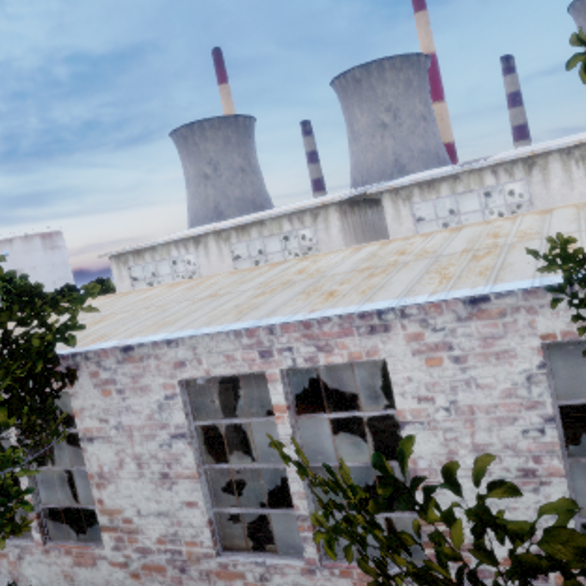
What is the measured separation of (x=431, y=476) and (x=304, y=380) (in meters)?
13.3

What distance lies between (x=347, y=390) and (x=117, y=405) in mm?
9544

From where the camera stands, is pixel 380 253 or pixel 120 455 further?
pixel 380 253

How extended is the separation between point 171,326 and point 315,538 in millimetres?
8090

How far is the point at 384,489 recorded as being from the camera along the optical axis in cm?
262

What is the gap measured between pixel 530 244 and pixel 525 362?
2.71 metres

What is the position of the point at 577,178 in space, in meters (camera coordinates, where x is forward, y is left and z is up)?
(26.93, -12.67, 5.08)

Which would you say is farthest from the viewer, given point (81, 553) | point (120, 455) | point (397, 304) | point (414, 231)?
point (414, 231)

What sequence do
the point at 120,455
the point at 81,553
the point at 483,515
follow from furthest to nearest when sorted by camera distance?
the point at 81,553
the point at 120,455
the point at 483,515

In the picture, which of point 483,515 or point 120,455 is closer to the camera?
point 483,515

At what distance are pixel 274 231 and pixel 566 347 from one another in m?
18.5

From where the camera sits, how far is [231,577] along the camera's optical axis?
10.2 meters

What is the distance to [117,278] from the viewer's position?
3943cm

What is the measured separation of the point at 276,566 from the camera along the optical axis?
32.2 ft

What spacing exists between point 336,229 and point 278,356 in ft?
77.5

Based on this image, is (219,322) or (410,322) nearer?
(410,322)

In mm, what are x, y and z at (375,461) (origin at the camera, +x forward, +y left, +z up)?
(2621, -353, -734)

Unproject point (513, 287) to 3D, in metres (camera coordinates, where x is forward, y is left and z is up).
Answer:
(7.39, -2.69, 0.06)

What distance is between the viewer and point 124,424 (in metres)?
10.8

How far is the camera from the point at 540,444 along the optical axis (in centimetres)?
771

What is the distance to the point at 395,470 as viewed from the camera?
15.1m

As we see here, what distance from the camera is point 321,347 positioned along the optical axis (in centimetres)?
883

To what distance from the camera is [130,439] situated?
1076 centimetres
